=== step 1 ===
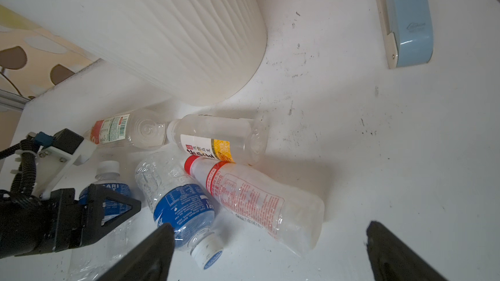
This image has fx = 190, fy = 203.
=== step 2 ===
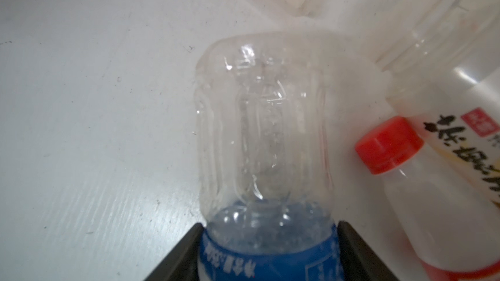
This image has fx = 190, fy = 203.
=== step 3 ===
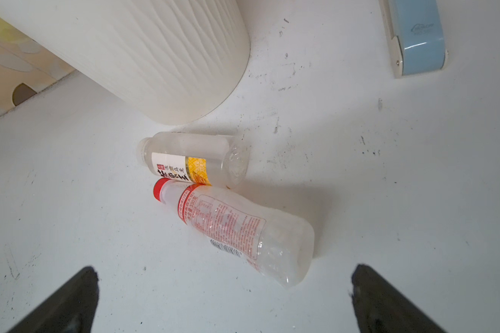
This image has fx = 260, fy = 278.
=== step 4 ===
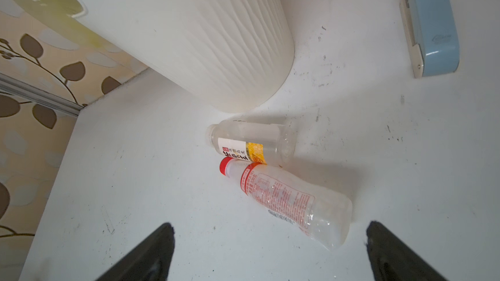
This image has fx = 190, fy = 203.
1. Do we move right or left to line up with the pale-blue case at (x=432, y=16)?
right
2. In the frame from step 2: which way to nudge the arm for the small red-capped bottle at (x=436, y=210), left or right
right
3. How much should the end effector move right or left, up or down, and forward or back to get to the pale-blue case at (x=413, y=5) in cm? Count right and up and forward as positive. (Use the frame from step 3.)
[+18.9, +8.2, +21.8]
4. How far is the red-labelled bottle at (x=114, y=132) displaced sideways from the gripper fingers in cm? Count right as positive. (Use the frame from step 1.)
-24.5
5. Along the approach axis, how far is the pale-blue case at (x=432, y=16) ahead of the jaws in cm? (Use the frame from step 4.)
20.2
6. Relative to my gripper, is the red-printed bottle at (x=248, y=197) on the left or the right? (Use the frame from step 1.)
left
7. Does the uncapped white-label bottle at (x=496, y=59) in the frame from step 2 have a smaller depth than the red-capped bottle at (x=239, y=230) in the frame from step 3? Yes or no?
yes
